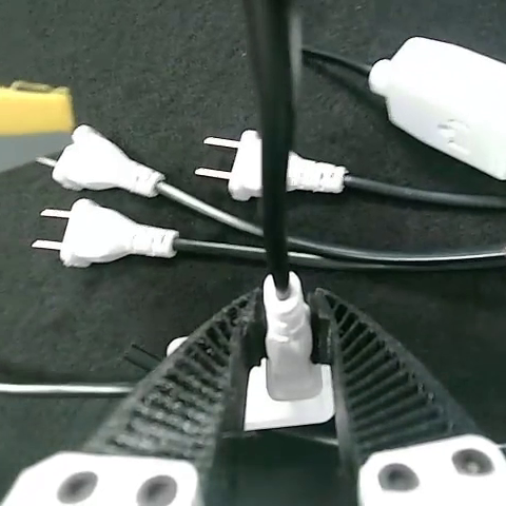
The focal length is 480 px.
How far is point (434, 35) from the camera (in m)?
0.18
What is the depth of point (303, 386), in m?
0.13
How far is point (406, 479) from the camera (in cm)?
7.6
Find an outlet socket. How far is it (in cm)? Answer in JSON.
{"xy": [256, 412], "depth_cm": 13.4}
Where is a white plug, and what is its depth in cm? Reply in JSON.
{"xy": [283, 347], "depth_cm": 11.9}
